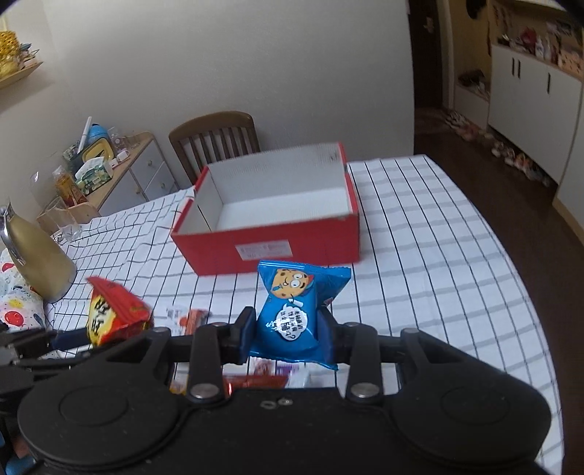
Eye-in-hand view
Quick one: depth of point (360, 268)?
approximately 40.4 cm

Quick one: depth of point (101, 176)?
approximately 83.9 cm

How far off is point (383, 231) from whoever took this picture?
approximately 44.5 cm

